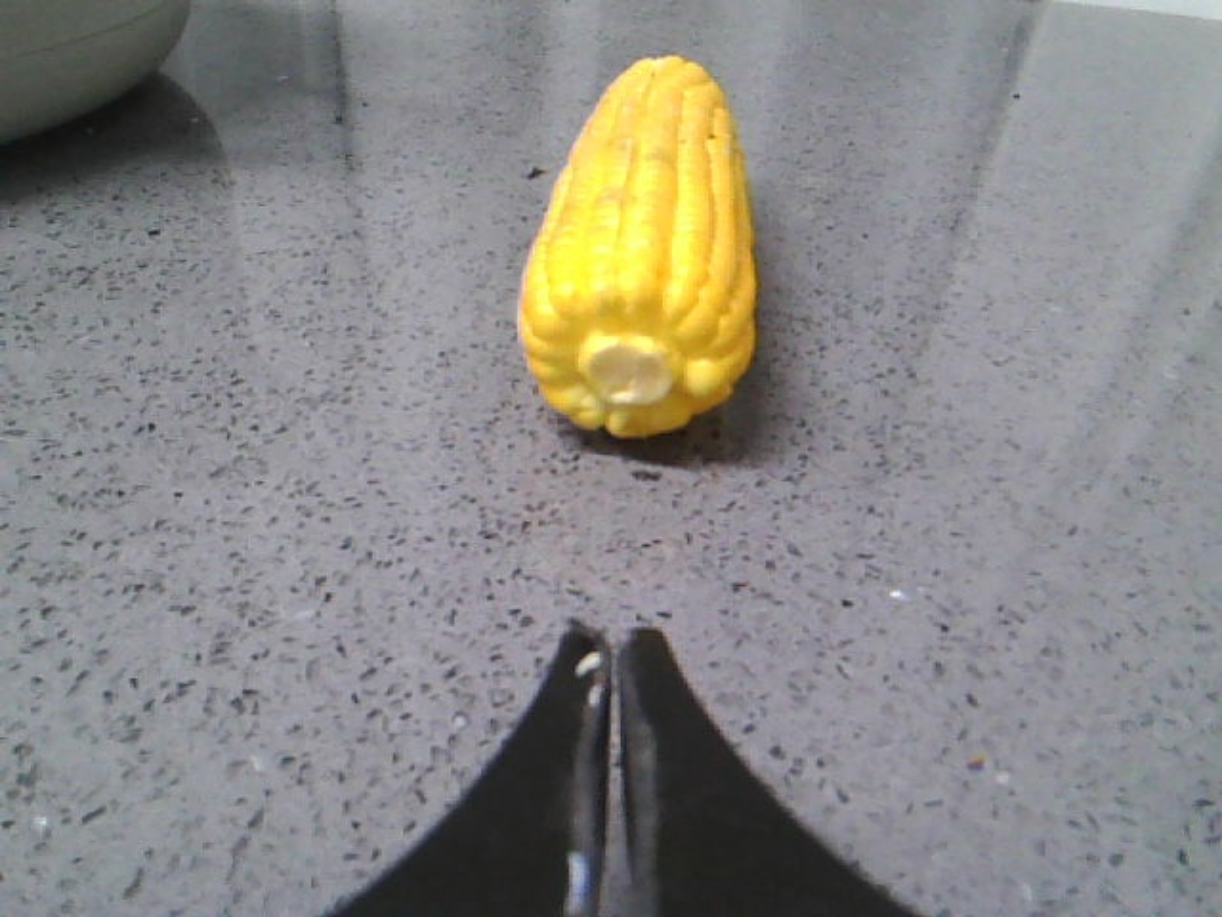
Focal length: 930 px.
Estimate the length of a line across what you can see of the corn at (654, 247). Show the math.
Actual size ≈ 4.9 cm
Edge pixels: (533, 247), (751, 247)
Size in the image = 751 - 533 = 218 px
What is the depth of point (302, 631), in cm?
16.2
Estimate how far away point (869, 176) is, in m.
0.341
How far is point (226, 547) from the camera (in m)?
0.176
